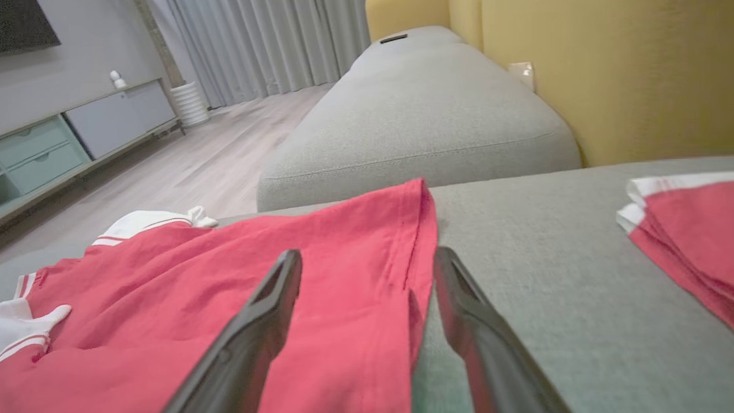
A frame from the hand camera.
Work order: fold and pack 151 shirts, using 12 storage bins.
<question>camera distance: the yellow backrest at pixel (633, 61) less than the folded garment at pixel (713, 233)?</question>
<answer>no</answer>
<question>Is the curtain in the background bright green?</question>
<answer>No, it's grey.</answer>
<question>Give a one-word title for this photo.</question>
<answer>Laundry</answer>
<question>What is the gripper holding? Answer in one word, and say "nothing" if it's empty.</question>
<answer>Nothing</answer>
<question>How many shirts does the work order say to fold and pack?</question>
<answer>The work order says to fold and pack 151 shirts.</answer>
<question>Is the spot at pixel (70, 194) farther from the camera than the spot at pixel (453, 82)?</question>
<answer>yes</answer>
